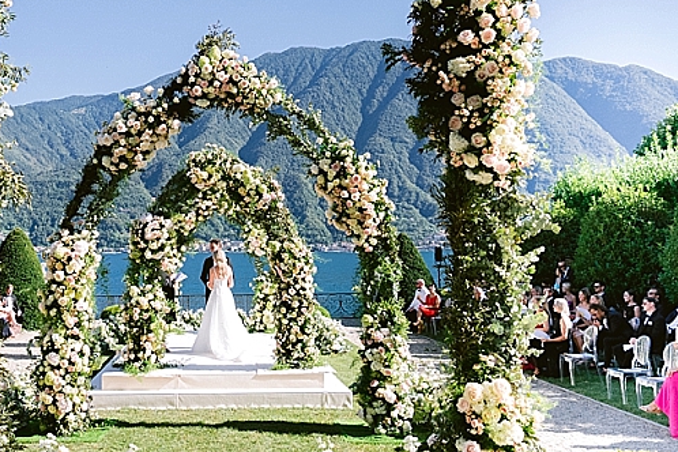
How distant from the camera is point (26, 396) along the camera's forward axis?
36.4ft

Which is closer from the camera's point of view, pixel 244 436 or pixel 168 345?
pixel 244 436

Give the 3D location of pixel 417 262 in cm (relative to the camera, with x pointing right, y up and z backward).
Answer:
(203, -96, -2448)

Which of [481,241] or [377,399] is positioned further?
[377,399]

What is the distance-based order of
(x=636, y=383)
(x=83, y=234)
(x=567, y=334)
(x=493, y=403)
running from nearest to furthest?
(x=493, y=403) → (x=83, y=234) → (x=636, y=383) → (x=567, y=334)

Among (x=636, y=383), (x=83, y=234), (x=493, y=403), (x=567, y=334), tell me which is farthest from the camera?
(x=567, y=334)

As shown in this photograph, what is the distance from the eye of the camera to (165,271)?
15207 millimetres

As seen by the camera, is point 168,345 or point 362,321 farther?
point 168,345

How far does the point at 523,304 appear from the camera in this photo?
226 inches

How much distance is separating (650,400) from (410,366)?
5.04 metres

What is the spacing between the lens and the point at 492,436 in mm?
5542

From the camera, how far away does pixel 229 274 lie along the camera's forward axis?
49.8 ft

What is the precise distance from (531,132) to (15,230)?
2288cm

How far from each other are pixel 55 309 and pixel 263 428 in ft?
10.4

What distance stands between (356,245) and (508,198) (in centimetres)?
572

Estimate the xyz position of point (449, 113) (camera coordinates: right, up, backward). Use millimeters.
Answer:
(697, 737, -5814)

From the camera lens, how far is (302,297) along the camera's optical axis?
49.0 ft

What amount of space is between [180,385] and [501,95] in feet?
29.6

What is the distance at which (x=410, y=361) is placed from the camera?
12.1 m

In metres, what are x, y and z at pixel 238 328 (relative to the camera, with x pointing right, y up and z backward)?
(-1.75, -1.75, -14.88)

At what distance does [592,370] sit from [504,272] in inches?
551

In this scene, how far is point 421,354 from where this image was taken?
19.6 m

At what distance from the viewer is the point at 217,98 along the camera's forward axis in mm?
10507
